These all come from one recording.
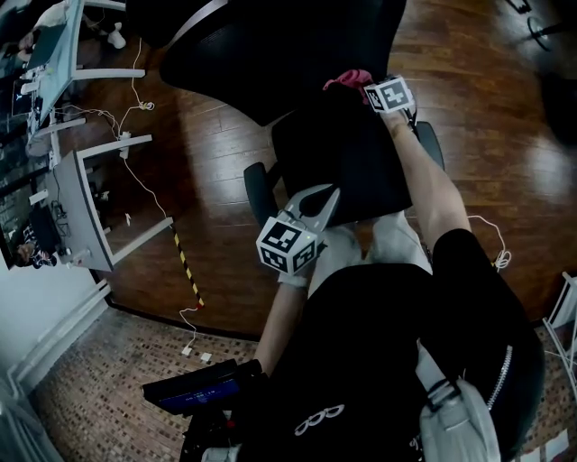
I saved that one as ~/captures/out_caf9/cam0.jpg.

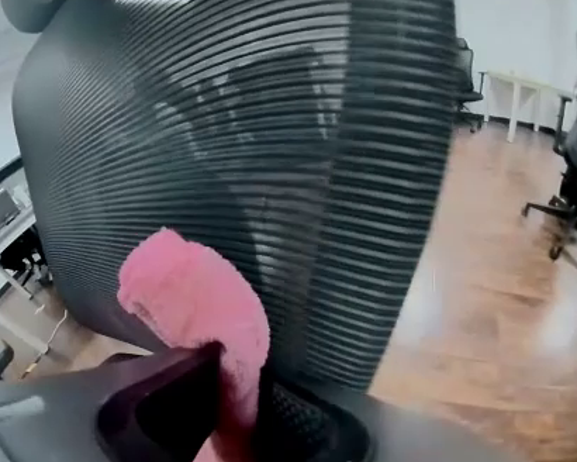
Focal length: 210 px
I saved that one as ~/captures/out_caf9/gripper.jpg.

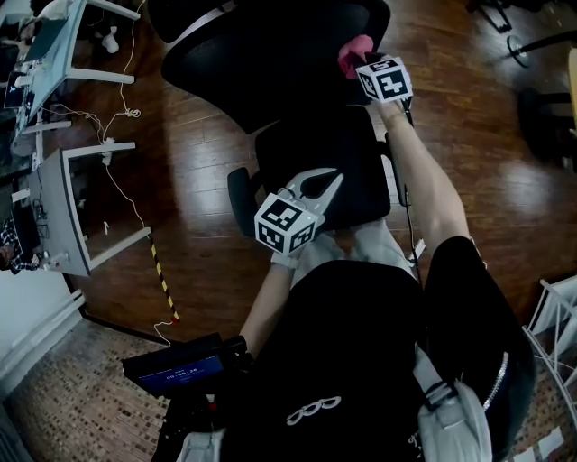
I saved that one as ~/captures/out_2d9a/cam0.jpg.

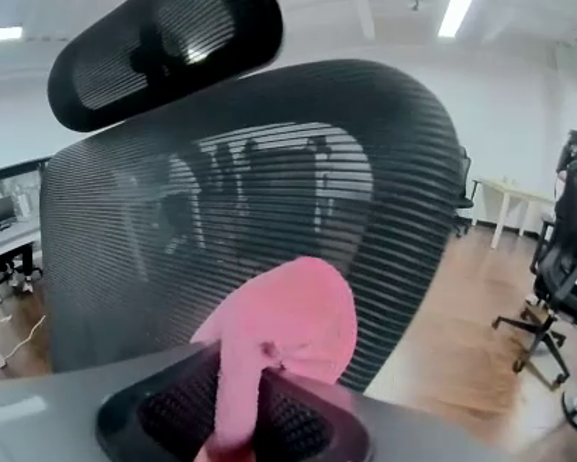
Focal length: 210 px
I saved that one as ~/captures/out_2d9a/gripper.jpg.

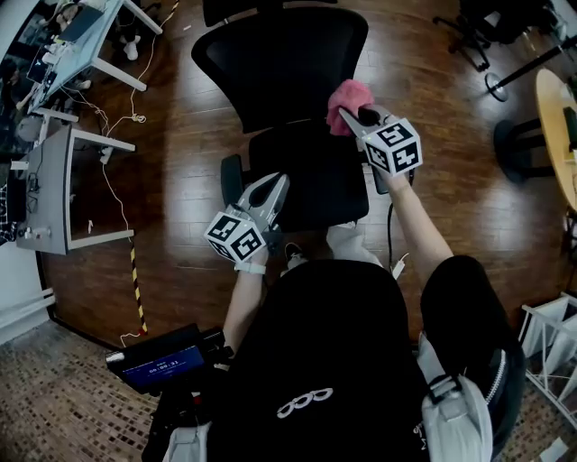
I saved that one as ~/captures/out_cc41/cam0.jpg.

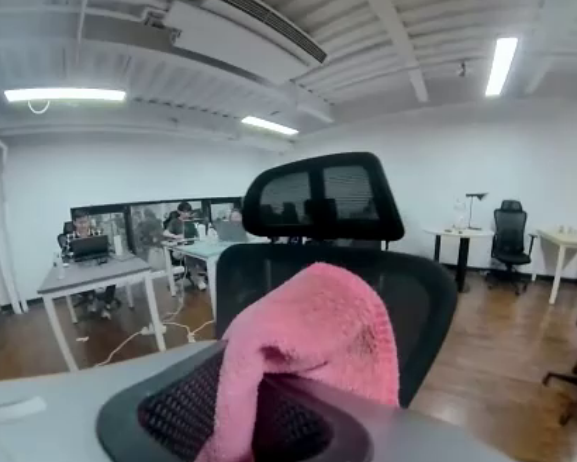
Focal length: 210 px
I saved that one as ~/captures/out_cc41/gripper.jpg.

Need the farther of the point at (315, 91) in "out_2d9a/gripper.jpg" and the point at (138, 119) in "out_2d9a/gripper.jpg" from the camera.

the point at (138, 119) in "out_2d9a/gripper.jpg"

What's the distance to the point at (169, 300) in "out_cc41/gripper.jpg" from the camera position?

232.4 cm

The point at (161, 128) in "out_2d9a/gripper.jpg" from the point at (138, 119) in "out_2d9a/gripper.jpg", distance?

4.3 cm

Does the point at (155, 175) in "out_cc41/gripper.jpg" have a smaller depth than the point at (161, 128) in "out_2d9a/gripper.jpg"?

no

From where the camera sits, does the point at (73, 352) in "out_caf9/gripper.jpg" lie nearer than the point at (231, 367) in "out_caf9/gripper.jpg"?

no

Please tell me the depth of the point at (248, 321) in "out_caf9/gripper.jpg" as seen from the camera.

8.7 cm

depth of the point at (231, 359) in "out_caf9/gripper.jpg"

7.9 cm

